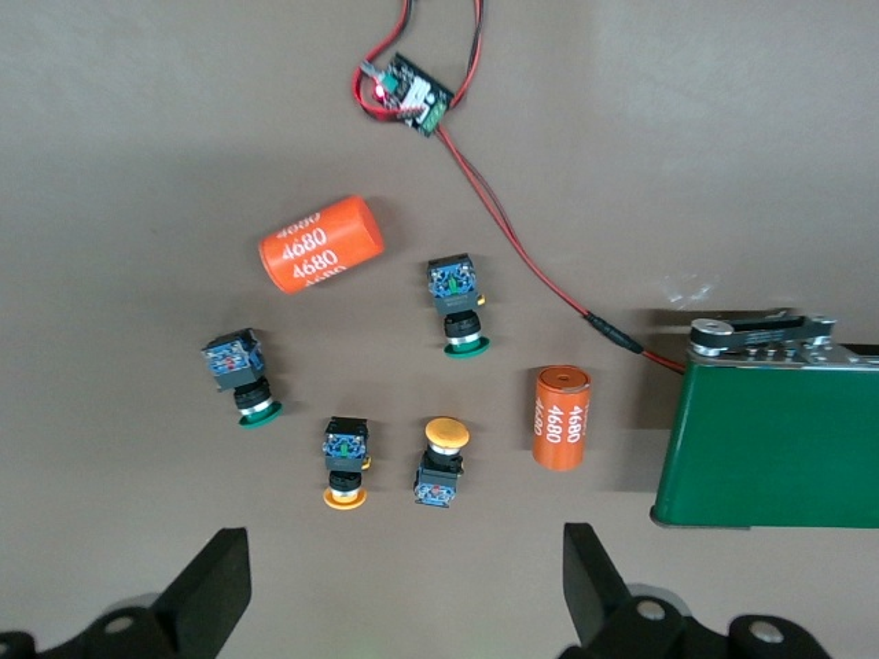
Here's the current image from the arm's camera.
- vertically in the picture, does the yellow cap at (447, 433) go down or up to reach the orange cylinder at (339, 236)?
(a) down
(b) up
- b
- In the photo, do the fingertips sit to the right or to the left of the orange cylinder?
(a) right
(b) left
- a
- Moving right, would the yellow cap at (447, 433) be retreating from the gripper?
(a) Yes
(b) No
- a
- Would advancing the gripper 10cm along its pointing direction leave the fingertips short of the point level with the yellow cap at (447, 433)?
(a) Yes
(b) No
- a
